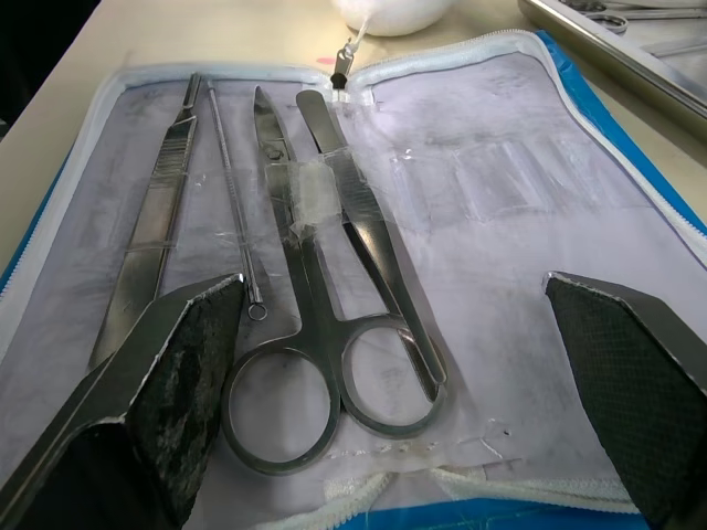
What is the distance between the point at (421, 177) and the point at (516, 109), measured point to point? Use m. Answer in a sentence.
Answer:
It's about 0.05 m.
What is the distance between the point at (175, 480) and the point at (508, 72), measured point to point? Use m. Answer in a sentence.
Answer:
It's about 0.16 m.
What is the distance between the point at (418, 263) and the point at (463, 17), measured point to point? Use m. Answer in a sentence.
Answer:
It's about 0.15 m.
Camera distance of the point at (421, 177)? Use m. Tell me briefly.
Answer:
0.12 m, roughly.
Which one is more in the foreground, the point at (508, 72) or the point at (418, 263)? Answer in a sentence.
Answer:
The point at (418, 263) is closer.
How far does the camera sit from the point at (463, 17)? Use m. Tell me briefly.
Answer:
About 0.20 m from the camera.
